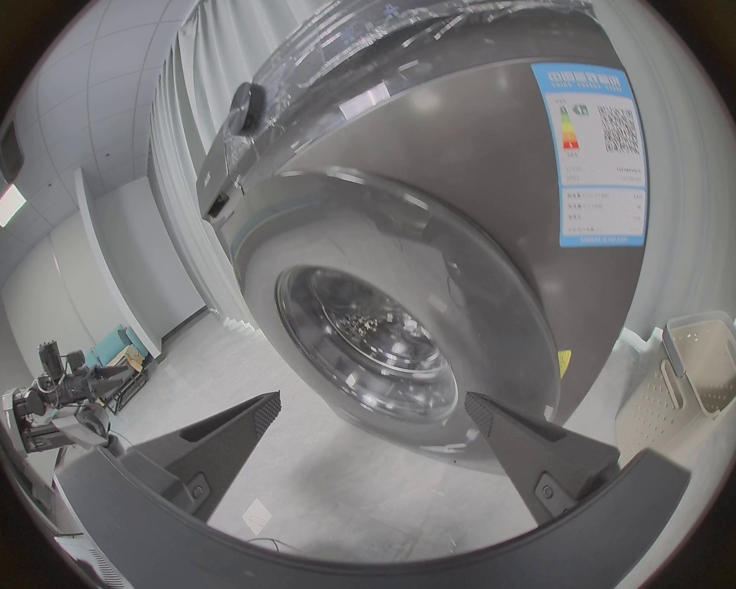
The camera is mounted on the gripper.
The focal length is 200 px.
From the lens, point [501, 260] is about 12.3cm away.
As the crow flies, point [501, 260] to point [423, 405] is 29.8cm.
In this photo, of point [212, 375] and point [541, 225], the more distant one is point [212, 375].
Seen from the camera, point [423, 405] lies further off than point [527, 300] by about 19.5cm.
From the look of it, point [517, 319] is 14.0cm from the camera.
